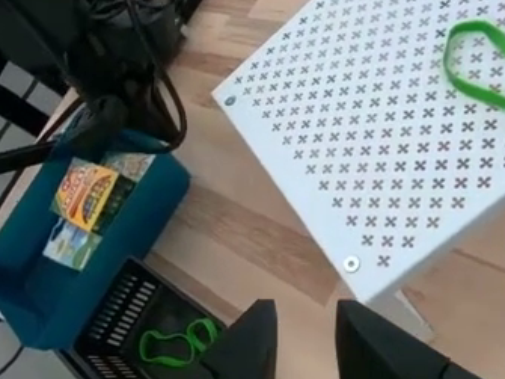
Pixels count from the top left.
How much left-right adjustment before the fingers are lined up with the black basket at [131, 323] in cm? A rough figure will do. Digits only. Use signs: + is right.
-14
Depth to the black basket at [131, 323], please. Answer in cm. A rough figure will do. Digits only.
50
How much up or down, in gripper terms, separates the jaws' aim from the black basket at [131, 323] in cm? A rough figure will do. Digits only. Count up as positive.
-21
